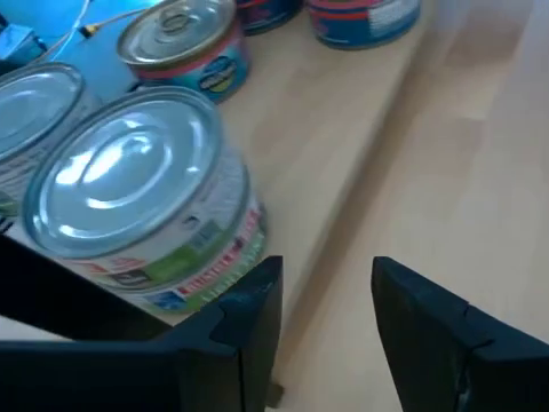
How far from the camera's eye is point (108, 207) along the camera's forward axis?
13.4 centimetres

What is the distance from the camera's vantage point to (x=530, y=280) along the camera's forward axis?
173 millimetres

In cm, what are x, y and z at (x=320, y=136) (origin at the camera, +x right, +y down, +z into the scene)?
(2.6, -3.8, 20.5)

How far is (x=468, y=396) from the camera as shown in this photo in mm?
57

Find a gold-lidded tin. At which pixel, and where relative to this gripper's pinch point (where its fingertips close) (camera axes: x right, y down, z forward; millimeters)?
[182, 45], offset (-74, -123, 131)

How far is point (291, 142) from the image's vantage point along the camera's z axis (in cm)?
20.7

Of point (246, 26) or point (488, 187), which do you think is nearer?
point (488, 187)

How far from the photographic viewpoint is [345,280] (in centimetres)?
20.1

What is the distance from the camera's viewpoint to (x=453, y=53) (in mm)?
276

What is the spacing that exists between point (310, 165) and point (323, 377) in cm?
10.6

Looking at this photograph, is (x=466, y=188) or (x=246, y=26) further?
(x=246, y=26)

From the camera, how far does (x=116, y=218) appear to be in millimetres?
130

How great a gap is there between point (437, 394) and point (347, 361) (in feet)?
0.390

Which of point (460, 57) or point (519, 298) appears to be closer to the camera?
point (519, 298)

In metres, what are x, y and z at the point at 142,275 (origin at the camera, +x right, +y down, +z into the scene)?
(-0.048, 0.025, 0.137)

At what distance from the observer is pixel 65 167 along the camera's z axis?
151 mm

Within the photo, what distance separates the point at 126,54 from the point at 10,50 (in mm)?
2962
